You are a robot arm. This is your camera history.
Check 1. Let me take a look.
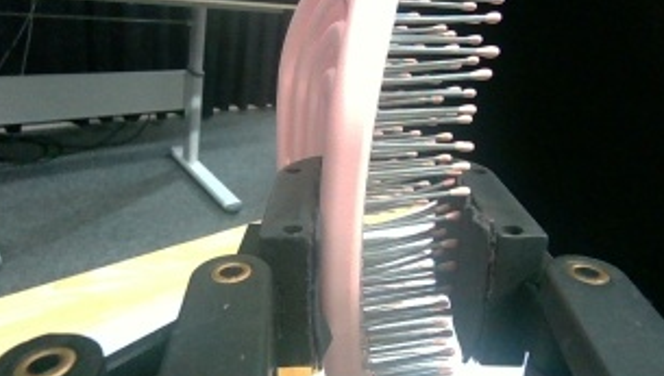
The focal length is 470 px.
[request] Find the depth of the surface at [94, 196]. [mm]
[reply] 1608 mm.
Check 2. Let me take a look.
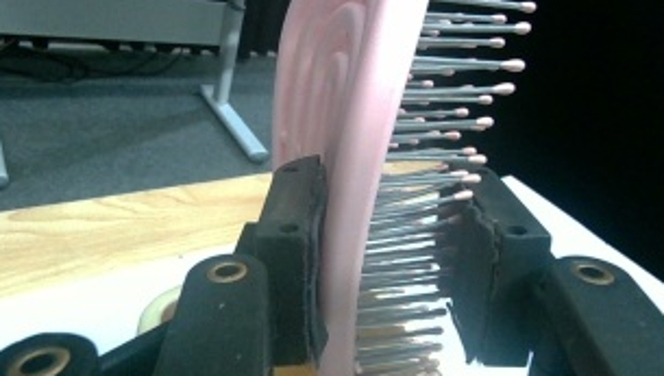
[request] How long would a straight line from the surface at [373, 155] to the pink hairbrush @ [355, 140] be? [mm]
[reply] 4 mm.
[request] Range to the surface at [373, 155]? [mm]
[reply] 76 mm.
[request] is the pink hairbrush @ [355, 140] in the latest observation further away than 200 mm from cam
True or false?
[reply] False.
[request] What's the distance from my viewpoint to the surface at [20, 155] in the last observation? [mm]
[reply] 1286 mm.
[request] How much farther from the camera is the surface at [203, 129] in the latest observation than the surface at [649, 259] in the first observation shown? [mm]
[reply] 593 mm.
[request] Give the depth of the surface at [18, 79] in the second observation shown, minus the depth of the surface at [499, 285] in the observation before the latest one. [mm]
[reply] 1494 mm.
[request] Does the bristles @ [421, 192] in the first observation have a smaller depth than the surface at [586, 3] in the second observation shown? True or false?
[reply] True.
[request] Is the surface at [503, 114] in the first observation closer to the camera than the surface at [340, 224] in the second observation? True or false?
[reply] False.
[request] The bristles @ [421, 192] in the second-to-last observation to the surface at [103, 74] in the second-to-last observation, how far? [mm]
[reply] 1676 mm.
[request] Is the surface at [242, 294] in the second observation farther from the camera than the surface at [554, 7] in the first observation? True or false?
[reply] False.
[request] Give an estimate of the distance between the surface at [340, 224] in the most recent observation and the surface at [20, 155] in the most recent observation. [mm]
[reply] 1479 mm.
